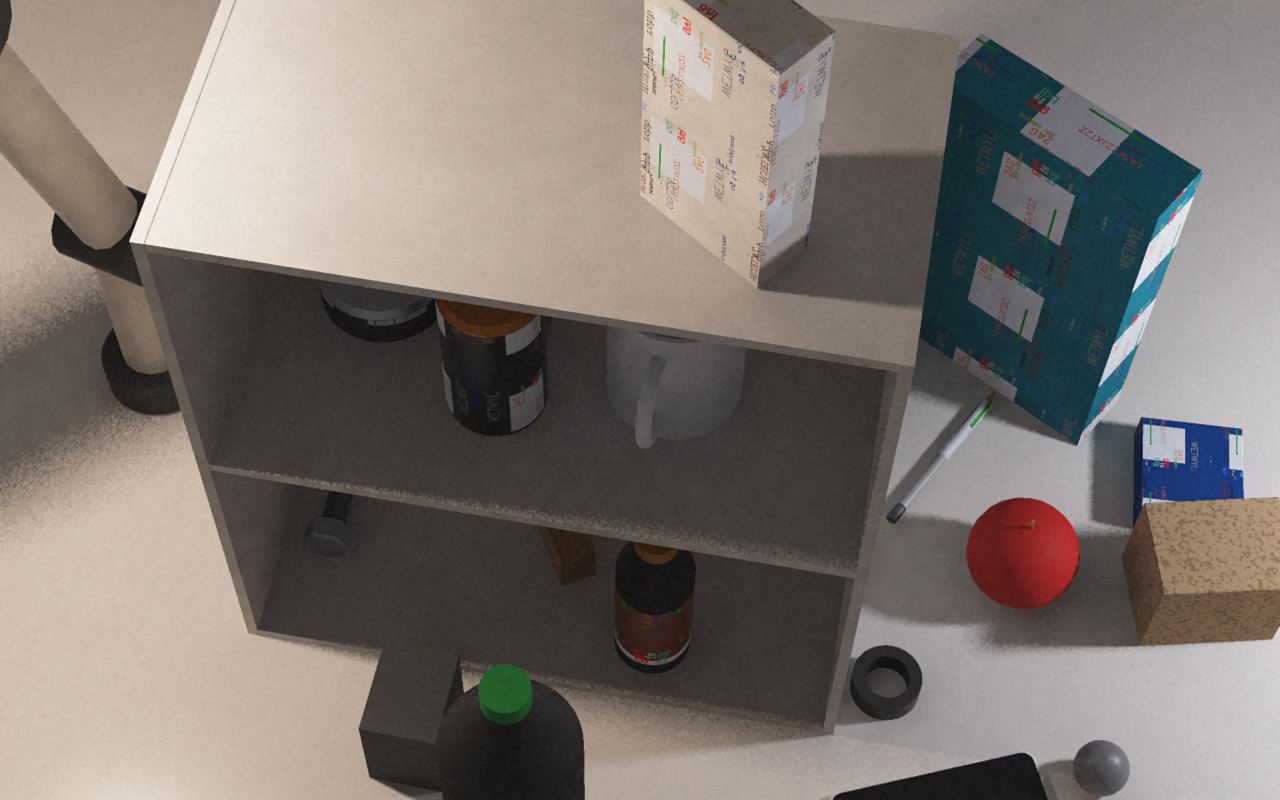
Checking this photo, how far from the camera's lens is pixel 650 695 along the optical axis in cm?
156.8

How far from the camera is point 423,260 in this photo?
46.88 inches

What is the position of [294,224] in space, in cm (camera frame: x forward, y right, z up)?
(120.2, -18.9, 9.6)

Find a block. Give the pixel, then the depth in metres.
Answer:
(408, 713), 1.475 metres

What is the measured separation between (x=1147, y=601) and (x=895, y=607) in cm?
18.1

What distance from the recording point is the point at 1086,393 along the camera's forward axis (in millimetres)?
1638

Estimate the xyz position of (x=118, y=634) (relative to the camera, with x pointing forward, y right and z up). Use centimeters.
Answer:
(159.5, -37.8, -17.0)

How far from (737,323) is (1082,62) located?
839mm

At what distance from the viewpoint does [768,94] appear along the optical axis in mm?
1054

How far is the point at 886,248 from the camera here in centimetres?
120.0

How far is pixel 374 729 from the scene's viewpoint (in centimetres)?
146.9

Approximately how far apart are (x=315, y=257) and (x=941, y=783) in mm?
621

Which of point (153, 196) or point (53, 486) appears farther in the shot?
point (53, 486)

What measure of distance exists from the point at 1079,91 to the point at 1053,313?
35.7 cm

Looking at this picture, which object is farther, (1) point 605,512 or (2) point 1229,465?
(2) point 1229,465

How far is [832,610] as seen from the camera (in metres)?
1.606

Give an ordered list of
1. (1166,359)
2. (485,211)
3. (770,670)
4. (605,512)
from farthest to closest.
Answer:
1. (1166,359)
2. (770,670)
3. (605,512)
4. (485,211)

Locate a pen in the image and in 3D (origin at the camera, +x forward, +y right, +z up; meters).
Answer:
[940,459], at (1.675, 0.229, -0.045)

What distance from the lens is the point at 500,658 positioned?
62.26 inches
